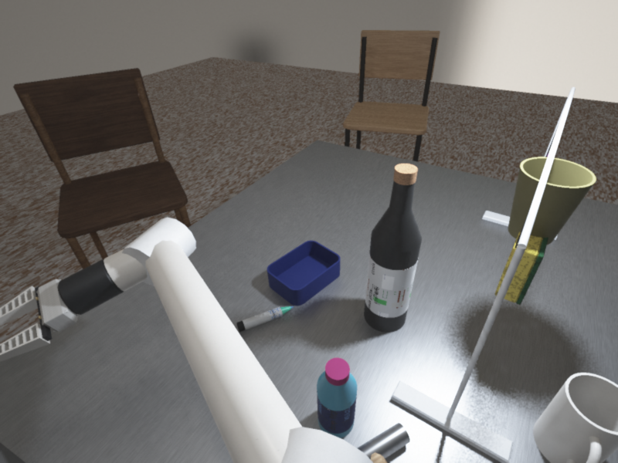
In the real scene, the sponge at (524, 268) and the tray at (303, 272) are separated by 41 cm, point to point.
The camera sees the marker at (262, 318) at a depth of 64 cm.
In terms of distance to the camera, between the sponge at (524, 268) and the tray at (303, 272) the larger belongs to the tray.
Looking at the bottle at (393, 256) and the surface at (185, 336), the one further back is the bottle at (393, 256).
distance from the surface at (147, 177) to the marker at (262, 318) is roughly 111 cm
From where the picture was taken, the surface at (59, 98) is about 132 cm away.
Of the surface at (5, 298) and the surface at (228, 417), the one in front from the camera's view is the surface at (228, 417).
